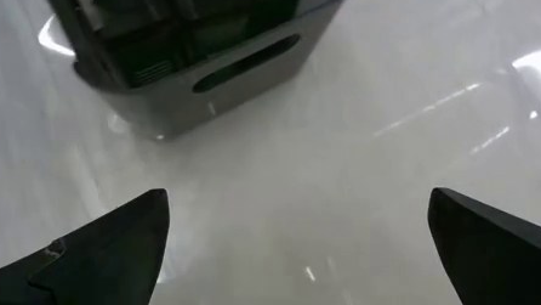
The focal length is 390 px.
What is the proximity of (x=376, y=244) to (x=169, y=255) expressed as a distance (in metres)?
0.116

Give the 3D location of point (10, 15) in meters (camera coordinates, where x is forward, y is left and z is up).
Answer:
(0.248, 0.166, 0.087)

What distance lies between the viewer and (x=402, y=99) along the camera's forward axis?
257 mm

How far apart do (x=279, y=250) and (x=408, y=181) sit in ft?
0.292

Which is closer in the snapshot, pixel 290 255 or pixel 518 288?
pixel 518 288

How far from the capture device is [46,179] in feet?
0.719

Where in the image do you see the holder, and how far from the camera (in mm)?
(188, 11), 161 mm

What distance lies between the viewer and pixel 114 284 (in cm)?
7.4

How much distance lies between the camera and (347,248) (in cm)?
22.4

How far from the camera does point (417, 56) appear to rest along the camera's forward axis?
0.882 feet

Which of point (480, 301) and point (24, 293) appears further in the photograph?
point (480, 301)

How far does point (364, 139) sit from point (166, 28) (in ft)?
0.453

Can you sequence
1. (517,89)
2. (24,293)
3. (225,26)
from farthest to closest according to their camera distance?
(517,89) → (225,26) → (24,293)

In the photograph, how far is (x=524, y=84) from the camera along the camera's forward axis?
27.0 cm

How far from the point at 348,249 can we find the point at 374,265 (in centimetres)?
1.7

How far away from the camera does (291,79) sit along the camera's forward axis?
25.4 cm

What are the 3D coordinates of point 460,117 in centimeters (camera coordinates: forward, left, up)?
(25.7, -12.5, 2.3)

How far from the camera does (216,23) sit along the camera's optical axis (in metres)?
0.167
